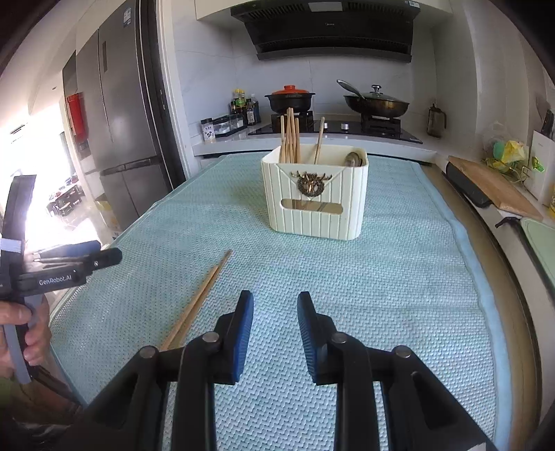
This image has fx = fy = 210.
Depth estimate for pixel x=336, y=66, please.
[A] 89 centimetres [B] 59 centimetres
[A] 89 centimetres
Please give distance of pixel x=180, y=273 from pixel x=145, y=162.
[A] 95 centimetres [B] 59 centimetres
[A] 95 centimetres
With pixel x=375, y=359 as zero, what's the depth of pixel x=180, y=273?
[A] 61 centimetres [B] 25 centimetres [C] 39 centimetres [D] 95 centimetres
[B] 25 centimetres
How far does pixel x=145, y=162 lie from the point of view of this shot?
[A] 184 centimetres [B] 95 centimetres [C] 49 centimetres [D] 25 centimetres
[B] 95 centimetres
